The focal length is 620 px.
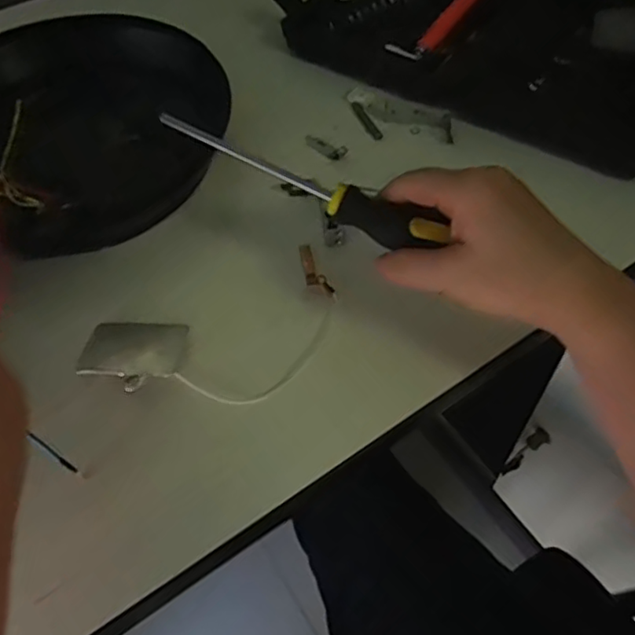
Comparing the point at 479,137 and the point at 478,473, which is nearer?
the point at 479,137

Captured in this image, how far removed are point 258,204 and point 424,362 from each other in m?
0.170

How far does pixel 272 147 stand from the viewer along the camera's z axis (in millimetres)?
493

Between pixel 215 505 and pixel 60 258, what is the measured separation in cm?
20.0

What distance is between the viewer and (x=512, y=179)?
0.290 metres

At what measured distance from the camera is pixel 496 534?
42.09 inches

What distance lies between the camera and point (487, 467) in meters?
1.030

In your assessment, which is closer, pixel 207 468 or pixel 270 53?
pixel 207 468

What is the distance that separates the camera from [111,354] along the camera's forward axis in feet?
1.251

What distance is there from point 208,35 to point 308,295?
34.5 centimetres

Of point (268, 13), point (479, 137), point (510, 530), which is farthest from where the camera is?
point (510, 530)

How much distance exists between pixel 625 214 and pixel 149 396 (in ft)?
1.169

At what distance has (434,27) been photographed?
53.2 cm

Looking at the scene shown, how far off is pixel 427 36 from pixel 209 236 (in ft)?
0.875

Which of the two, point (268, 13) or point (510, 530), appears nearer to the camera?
point (268, 13)

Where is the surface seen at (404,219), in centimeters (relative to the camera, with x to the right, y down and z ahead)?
(4.6, -5.2, 32.3)

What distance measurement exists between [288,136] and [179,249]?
0.137 meters

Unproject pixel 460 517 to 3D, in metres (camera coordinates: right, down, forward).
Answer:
(0.249, 0.346, 1.103)

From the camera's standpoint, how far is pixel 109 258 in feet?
1.409

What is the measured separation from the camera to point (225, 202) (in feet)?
1.485

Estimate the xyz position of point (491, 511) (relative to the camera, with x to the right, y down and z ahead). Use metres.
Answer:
(0.290, 0.321, 1.058)

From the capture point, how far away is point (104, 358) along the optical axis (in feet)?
1.241

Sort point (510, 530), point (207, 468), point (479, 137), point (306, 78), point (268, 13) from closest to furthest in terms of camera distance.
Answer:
point (207, 468), point (479, 137), point (306, 78), point (268, 13), point (510, 530)
